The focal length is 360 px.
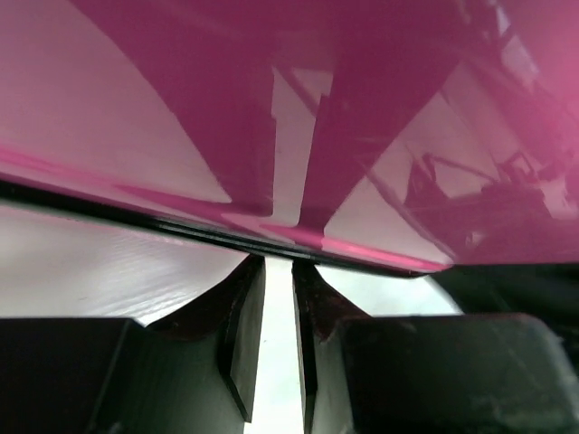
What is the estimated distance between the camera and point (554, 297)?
0.17 m

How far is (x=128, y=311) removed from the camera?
0.20 m

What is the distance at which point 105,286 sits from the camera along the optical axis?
0.19 meters

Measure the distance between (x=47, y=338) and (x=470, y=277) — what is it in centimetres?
18.6

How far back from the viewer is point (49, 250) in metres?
0.17

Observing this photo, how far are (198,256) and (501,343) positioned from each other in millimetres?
208

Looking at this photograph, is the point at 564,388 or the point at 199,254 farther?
the point at 199,254

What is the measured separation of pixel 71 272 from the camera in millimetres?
177

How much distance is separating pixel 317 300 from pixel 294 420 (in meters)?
0.22

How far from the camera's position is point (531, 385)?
3.1 cm

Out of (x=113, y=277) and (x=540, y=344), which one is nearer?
(x=540, y=344)

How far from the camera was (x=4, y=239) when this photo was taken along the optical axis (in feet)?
0.52

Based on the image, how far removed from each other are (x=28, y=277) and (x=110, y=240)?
4.0 centimetres

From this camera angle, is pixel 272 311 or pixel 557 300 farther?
pixel 272 311

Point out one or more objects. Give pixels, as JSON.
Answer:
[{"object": "luggage", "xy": [362, 108]}]

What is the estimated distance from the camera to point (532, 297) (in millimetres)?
169

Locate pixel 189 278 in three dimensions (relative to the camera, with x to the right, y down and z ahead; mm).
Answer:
(-64, 35, 221)

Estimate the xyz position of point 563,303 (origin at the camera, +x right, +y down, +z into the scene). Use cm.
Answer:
(12.8, 3.8, 16.5)
